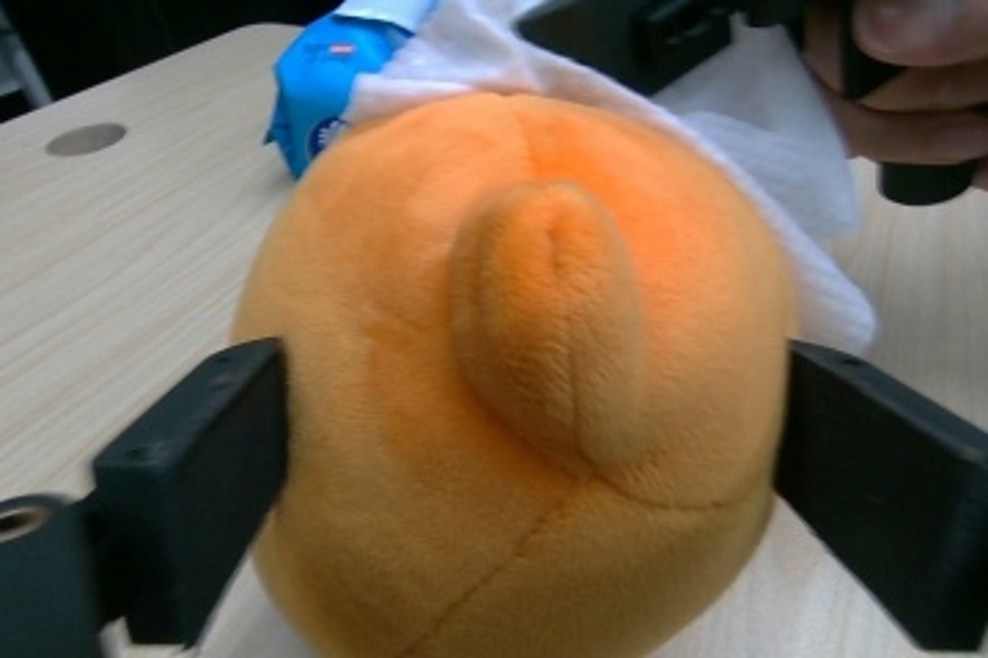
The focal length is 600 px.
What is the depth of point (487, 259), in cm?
7.1
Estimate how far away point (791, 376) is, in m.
0.088
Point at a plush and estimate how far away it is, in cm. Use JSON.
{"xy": [517, 286], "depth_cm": 6.9}
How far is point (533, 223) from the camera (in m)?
0.070
